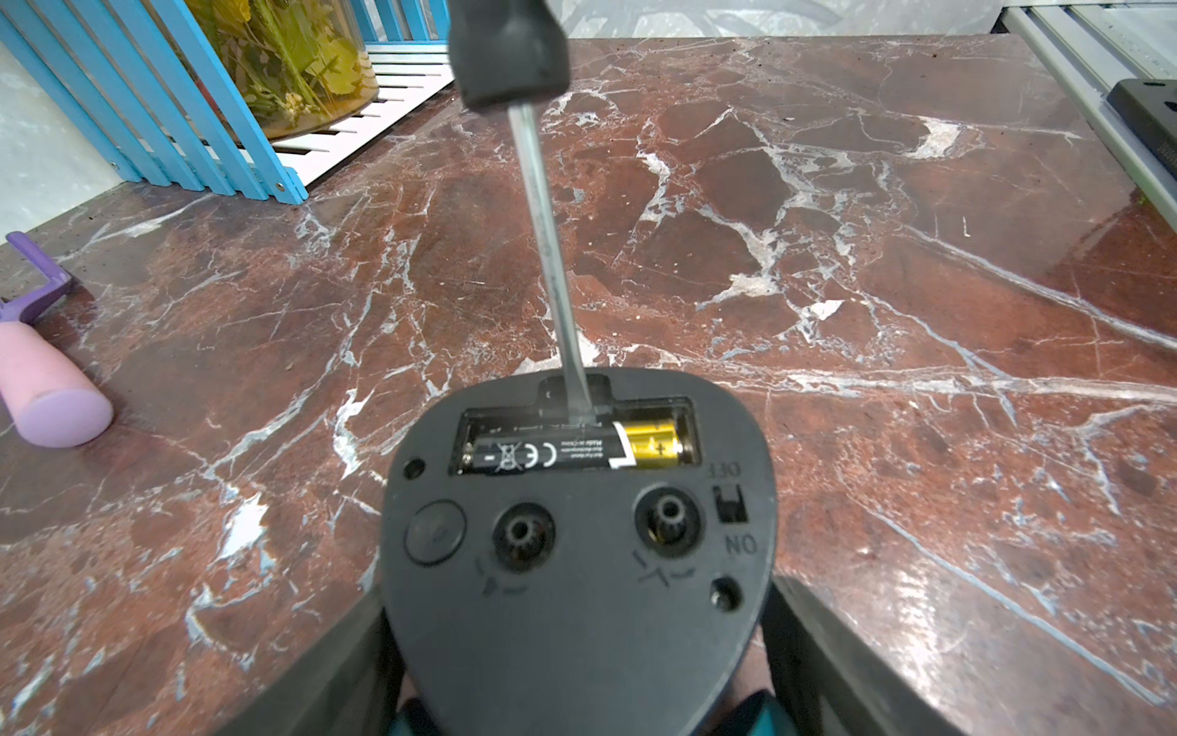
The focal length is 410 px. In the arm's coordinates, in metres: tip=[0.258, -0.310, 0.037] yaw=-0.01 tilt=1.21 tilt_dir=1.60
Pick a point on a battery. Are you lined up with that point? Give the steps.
Battery: at (504, 451)
Spot straight below the gripper: (586, 599)
Offset right in the image ~ -0.016 m
Offset up in the image ~ 0.022 m
Image right, in the arm's axes = (cos(yaw), sin(yaw)) = (cos(-0.01), sin(-0.01)) = (1.000, -0.010)
Image up, in the arm's axes = (-sin(yaw), cos(yaw)) = (0.010, 1.000)
Move = offset right * image right + offset up * image up = -0.016 * (1.000, -0.010) + 0.022 * (0.010, 1.000) = (-0.016, 0.022) m
New position = tip + move = (0.258, -0.310) + (-0.016, 0.022) = (0.242, -0.288) m
Distance to move = sqrt((-0.016)**2 + 0.022**2) = 0.027 m
Lined up (within 0.02 m)? 0.027 >= 0.02, so no
